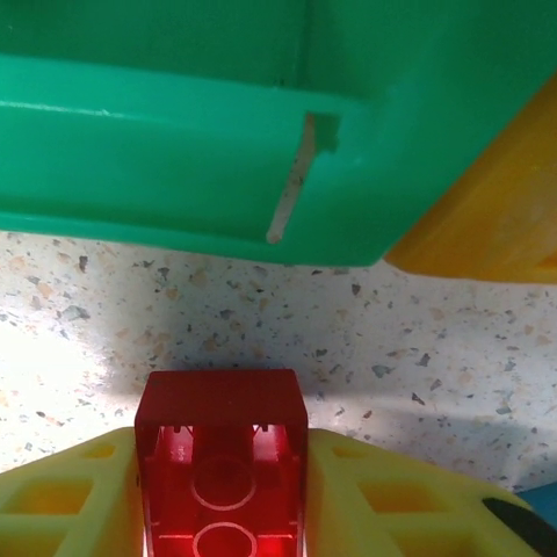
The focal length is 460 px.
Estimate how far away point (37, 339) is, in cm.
10.5
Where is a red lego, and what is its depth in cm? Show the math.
Pixel: (221, 435)
Opposite edges: (139, 463), (305, 463)
Span in the image = 305 - 139 = 166 px
True span ~ 3.1 cm
Distance from the camera = focal length * true span / span in the image = 460 * 3.1 / 166 = 8.6 cm
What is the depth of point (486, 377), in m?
0.10
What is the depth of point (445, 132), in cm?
4.0
